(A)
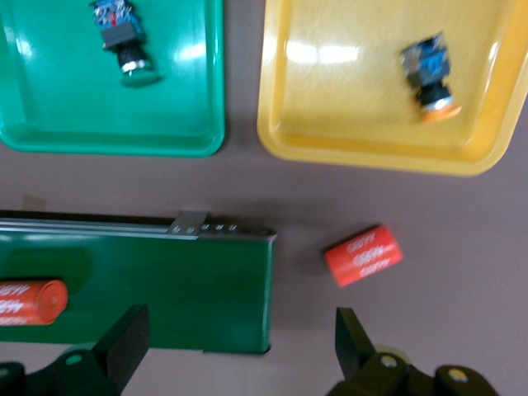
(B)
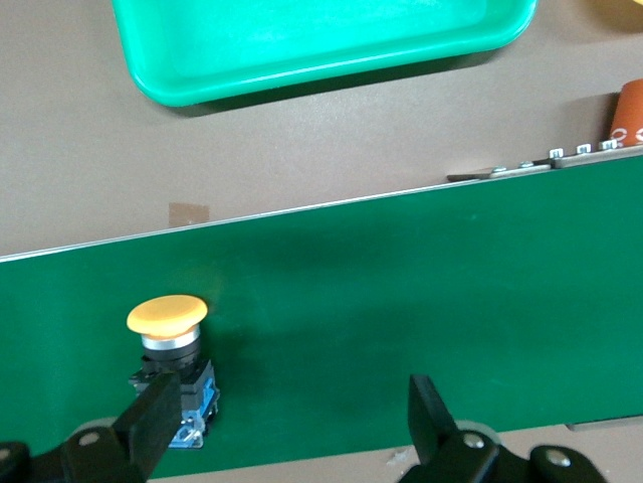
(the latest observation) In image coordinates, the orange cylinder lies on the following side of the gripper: right.
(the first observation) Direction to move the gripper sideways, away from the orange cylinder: right.
